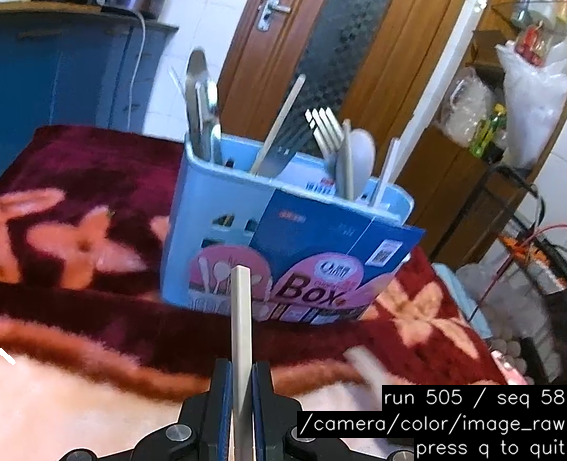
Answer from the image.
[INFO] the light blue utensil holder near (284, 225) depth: 18.6 centimeters
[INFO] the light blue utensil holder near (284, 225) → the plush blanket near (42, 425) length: 17.2 centimeters
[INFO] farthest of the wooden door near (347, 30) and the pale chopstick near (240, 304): The wooden door
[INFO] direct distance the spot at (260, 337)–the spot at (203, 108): 16.0 centimeters
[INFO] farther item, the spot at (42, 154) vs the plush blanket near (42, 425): The spot at (42, 154)
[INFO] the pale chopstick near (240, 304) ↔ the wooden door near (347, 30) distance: 146.3 centimeters
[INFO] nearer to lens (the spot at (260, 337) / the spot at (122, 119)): The spot at (260, 337)
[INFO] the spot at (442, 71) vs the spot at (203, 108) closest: The spot at (203, 108)
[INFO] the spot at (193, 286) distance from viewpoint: 20.5 centimeters
